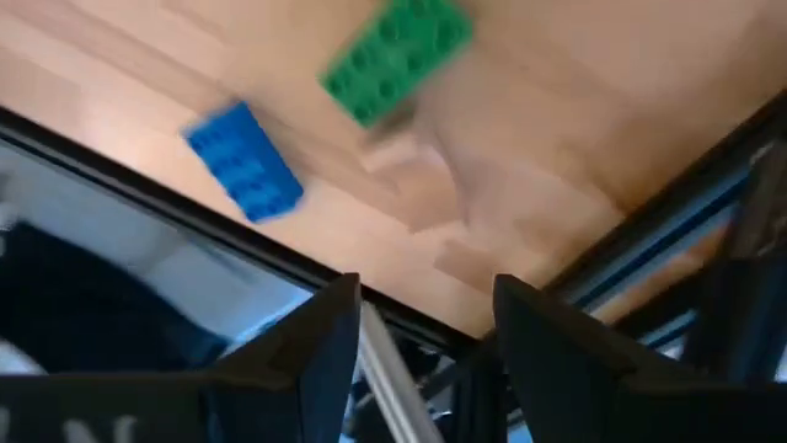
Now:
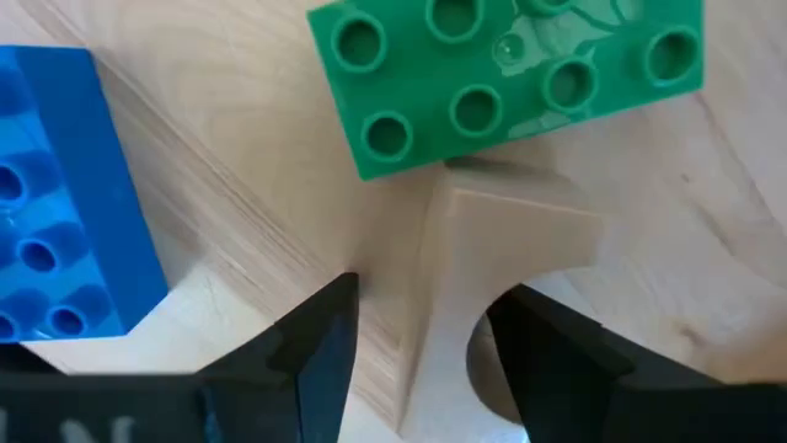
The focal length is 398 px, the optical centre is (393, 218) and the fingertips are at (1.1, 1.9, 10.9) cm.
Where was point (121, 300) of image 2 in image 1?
[286, 198]
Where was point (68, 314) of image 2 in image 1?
[271, 205]
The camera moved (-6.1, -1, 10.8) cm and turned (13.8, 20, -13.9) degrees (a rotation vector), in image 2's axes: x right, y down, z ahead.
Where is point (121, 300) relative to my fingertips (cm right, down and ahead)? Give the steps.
Same point in image 1: (286, 198)
Lens distortion: too large to triangulate
Depth by eye ≈ 9.4 cm
Right of the camera = (x - centre x) · depth / focal length = (121 - 393) · 9.4 / 398 = -6.4 cm
Down from the camera = (y - centre y) · depth / focal length = (300 - 218) · 9.4 / 398 = 1.9 cm
From the fingertips = (right, down, depth) - fingertips = (-6.4, 1.9, 9.4) - (1.1, 1.9, 10.9) = (-7.5, 0.0, -1.5) cm
Between the fingers? no
